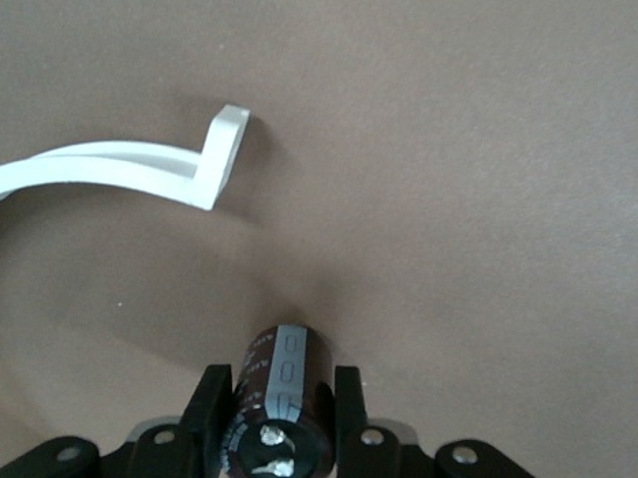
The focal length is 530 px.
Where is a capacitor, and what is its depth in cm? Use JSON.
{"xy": [278, 445], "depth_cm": 13.1}
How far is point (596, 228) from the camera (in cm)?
16.1
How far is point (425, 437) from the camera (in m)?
0.179
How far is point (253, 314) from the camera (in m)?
0.171
